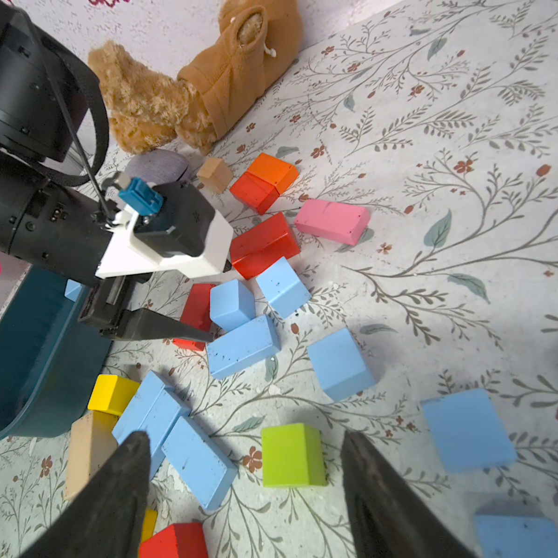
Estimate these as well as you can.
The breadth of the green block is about 4 centimetres.
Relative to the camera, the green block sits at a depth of 18 centimetres.
